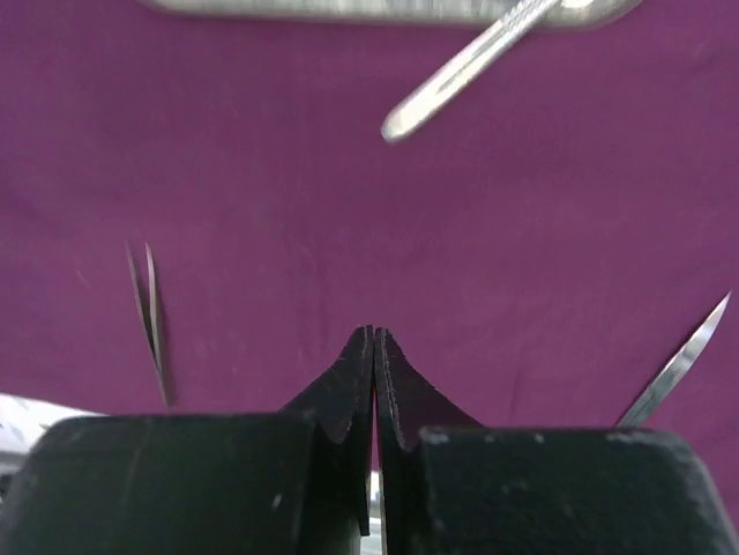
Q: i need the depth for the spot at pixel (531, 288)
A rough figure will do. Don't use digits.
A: two hundred forty-four millimetres
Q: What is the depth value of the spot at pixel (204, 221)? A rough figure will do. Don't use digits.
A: two hundred seventy millimetres
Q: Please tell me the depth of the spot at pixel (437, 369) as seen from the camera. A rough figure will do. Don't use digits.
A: two hundred eighty millimetres
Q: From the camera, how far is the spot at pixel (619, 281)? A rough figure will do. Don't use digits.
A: two hundred thirty-two millimetres
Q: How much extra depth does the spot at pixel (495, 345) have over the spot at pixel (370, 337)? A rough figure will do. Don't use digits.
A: one hundred thirty-three millimetres
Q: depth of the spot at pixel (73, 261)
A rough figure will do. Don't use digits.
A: three hundred seven millimetres
